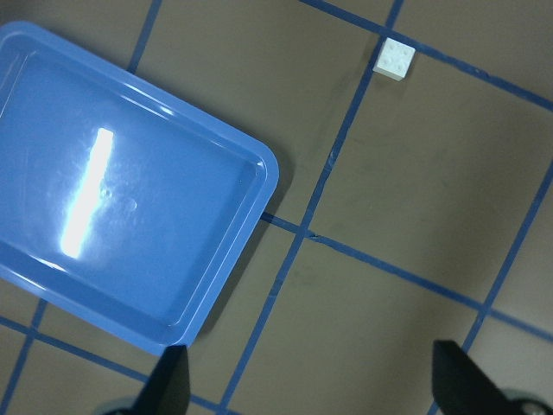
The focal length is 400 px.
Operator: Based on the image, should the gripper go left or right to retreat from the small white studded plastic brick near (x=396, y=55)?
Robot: left
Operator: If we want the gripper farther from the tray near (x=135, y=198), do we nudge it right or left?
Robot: right
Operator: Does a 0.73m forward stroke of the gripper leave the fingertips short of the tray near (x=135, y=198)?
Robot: No.
